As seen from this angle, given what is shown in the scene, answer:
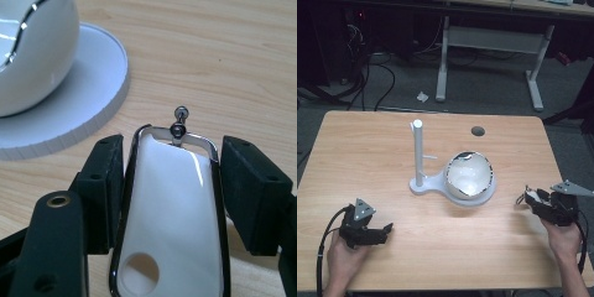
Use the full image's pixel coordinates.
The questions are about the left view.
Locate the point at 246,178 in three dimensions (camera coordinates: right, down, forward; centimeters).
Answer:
(3.0, 0.9, 8.3)

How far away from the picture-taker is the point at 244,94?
0.23 metres

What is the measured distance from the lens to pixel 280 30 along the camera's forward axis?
0.924ft

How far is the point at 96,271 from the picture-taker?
155 millimetres

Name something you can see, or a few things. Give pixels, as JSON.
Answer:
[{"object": "small metal pin", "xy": [180, 114]}]

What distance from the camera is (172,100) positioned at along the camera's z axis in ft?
0.75

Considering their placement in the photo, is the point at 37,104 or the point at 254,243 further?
the point at 37,104

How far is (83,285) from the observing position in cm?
4.7

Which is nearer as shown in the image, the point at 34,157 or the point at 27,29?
the point at 27,29

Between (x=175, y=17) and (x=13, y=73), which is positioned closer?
(x=13, y=73)

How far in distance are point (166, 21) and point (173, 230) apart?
27.1 cm

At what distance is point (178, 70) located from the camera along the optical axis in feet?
0.82

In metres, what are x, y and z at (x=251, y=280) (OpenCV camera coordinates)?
(0.056, 0.072, 0.146)

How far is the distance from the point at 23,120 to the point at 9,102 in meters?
0.04

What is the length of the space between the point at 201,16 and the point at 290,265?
0.976ft

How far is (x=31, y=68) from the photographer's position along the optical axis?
16.2cm

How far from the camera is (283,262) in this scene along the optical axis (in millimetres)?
73

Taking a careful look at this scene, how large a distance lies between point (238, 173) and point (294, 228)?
0.085 feet
